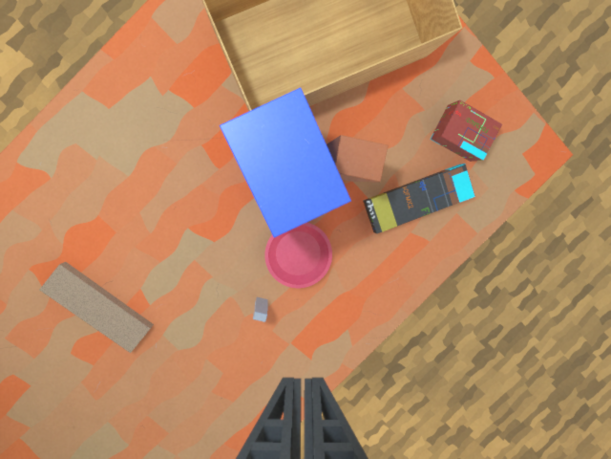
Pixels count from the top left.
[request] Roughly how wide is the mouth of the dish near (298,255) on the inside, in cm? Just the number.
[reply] 8.0
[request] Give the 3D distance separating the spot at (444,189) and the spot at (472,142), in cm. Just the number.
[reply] 6.8
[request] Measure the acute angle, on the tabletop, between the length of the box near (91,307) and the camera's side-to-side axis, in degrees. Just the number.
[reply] 40
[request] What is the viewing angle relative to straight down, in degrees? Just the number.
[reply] 9
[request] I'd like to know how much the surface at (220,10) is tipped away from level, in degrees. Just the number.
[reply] 90
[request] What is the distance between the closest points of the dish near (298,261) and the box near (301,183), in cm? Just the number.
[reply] 1.5
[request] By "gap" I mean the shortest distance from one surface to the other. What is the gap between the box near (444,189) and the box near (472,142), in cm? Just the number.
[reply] 1.0
